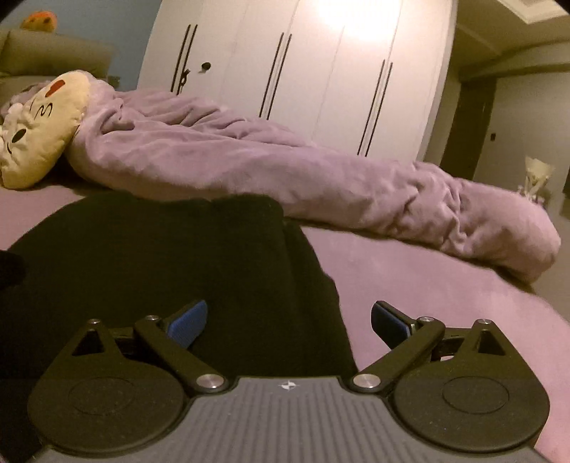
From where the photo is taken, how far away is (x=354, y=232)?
1.586 feet

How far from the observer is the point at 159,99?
74.5 cm

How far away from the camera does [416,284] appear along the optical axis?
35.5cm

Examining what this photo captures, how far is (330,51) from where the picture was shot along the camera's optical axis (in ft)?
5.392

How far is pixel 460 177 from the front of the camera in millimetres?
2747

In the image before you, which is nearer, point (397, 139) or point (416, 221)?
point (416, 221)

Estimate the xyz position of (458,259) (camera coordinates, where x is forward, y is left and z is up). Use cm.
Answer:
(48.2, -35.3, -3.5)

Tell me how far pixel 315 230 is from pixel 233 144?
0.210 meters

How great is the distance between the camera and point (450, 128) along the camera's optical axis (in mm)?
3014

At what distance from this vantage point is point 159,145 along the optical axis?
39.8 centimetres

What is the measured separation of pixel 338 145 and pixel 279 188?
1713mm

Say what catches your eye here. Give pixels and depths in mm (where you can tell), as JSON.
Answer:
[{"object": "rumpled plush lilac blanket", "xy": [285, 171], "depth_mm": 430}, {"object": "black garment", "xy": [153, 264]}]

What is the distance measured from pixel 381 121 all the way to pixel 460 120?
1990 mm

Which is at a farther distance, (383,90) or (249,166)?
(383,90)

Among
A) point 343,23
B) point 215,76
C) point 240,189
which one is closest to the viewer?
point 240,189

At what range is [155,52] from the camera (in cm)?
171.5

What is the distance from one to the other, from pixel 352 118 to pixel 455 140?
2080mm

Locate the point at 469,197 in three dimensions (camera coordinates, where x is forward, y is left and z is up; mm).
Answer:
(501, -406, 103)
